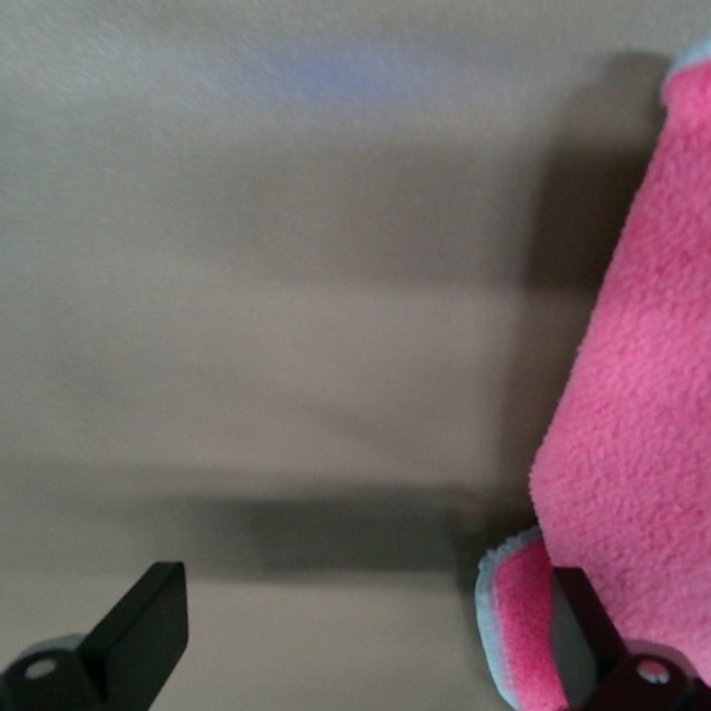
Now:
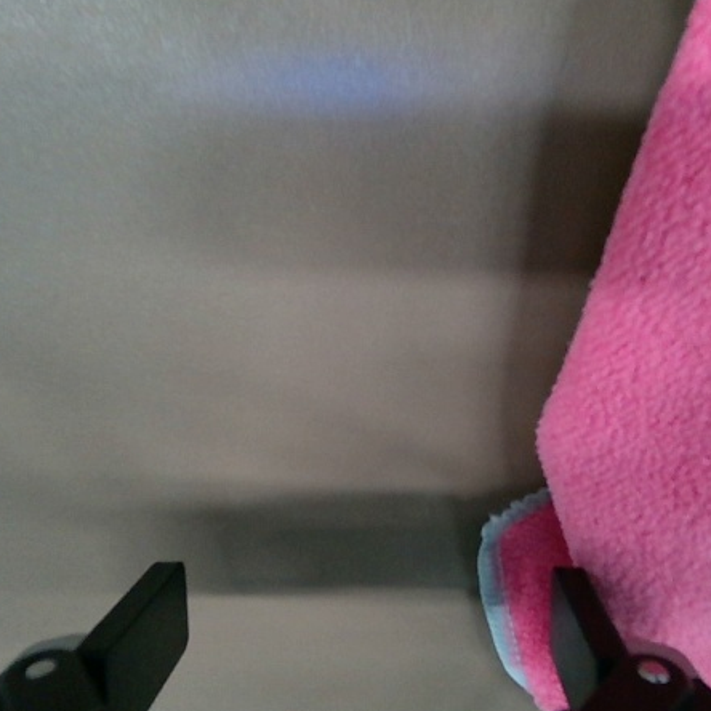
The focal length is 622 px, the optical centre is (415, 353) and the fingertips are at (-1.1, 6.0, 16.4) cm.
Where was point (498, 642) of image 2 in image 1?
[492, 666]
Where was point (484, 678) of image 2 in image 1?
[478, 695]
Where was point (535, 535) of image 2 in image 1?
[527, 568]
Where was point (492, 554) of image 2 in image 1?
[488, 585]
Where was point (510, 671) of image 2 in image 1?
[503, 693]
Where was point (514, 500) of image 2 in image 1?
[509, 536]
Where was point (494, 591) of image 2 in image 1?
[489, 619]
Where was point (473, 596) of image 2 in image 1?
[470, 618]
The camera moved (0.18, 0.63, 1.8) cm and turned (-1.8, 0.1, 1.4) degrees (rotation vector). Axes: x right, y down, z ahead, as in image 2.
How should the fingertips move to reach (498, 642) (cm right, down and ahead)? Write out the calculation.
In image 1: (492, 666)
Lens distortion: small
Without the rotation = (492, 666) rotated by (1.8, -0.1, -1.4) degrees = (497, 640)
Disparity in y = 640 - 642 = -2 px, too small to triangulate
Estimated depth ≈ 16.4 cm
Right of the camera = (x - centre x) * depth / focal length = (498 - 415) * 16.4 / 622 = 2.2 cm
Down from the camera = (y - centre y) * depth / focal length = (642 - 353) * 16.4 / 622 = 7.6 cm
From the fingertips = (right, down, depth) - fingertips = (2.2, 7.6, 16.4) - (-1.1, 6.0, 16.4) = (3.3, 1.6, 0.0) cm
Between the fingers? maybe
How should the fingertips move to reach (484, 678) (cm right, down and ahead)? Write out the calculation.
In image 1: (478, 695)
Lens distortion: small, but there's too little parallax to triangulate reliably
Estimated depth ≈ 18.0 cm
Right of the camera = (x - centre x) * depth / focal length = (484 - 415) * 18.0 / 622 = 2.0 cm
Down from the camera = (y - centre y) * depth / focal length = (678 - 353) * 18.0 / 622 = 9.4 cm
From the fingertips = (right, down, depth) - fingertips = (2.0, 9.4, 18.0) - (-1.1, 6.0, 16.4) = (3.1, 3.4, 1.6) cm
Between the fingers? no
